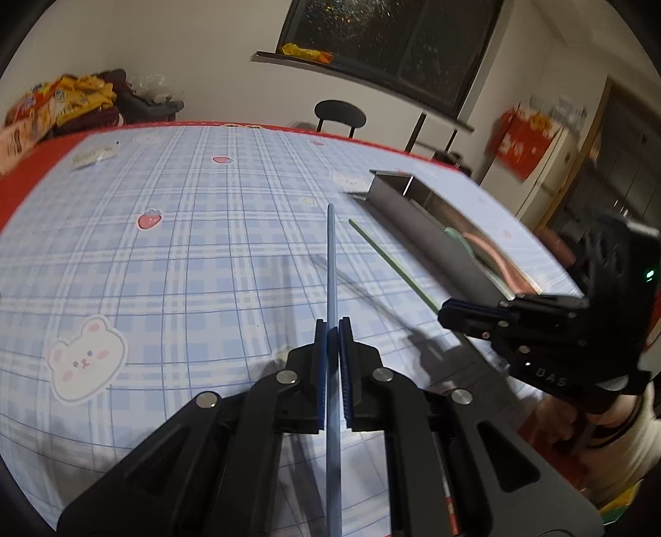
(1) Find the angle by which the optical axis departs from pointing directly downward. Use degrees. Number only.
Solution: 49
